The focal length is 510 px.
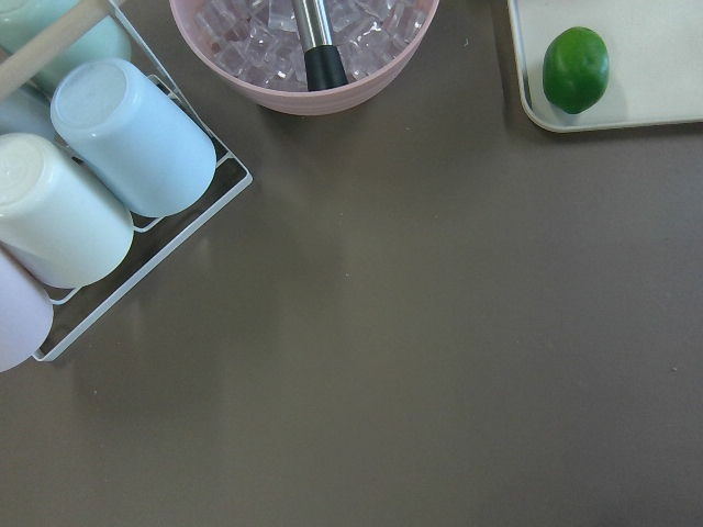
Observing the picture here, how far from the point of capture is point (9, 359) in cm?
31.3

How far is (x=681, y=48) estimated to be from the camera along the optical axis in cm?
44.7

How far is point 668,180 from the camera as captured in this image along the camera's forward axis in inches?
16.79

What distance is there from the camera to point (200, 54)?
0.352 m

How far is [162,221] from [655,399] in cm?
42.0

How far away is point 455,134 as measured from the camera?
17.28 inches

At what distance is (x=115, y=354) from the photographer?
41.3cm

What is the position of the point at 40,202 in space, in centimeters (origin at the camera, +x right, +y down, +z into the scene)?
(-16.9, -3.5, 27.6)

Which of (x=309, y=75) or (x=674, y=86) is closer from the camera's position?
(x=309, y=75)

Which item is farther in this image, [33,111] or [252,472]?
[252,472]

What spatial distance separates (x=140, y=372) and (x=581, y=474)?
1.156ft

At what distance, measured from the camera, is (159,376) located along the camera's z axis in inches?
16.10

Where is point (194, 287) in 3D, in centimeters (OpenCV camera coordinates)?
(-12.9, 1.7, 42.1)

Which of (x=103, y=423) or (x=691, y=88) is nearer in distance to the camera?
(x=103, y=423)

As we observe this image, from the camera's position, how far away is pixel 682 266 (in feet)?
1.355

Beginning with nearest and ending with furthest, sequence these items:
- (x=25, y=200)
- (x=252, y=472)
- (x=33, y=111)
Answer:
(x=25, y=200) → (x=33, y=111) → (x=252, y=472)

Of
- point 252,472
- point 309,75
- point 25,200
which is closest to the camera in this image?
point 25,200

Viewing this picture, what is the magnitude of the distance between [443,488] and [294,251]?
218 mm

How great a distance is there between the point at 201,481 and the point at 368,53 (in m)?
0.352

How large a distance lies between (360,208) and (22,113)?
0.244 meters

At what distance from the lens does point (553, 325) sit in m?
0.407

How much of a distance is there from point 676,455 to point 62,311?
497 mm

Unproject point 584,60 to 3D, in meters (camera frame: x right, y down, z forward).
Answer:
(0.182, -0.161, 0.398)
